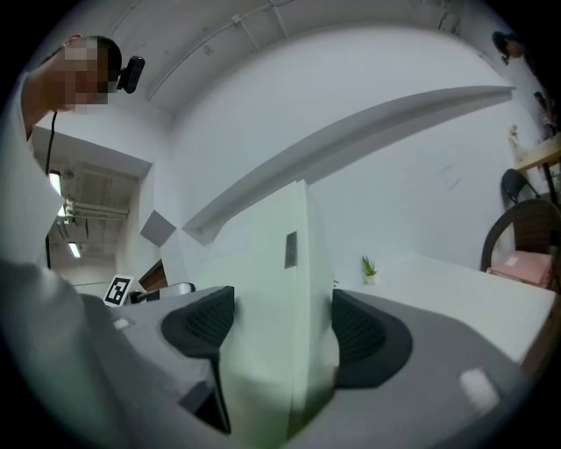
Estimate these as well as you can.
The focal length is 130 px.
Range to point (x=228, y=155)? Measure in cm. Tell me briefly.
The camera's distance to point (x=228, y=155) comes out to 70.4 centimeters.
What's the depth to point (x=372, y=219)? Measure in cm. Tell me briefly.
Point (x=372, y=219) is at a depth of 56.5 centimeters.
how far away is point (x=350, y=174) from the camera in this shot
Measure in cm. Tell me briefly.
The distance between the lens and point (x=350, y=174) is 61.8 centimeters.
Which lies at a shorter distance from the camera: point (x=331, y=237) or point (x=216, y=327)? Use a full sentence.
Checking point (x=331, y=237) against point (x=216, y=327), the one with less depth is point (x=216, y=327).
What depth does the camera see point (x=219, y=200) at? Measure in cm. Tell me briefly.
The distance from the camera to point (x=219, y=200) is 75.0 centimeters.
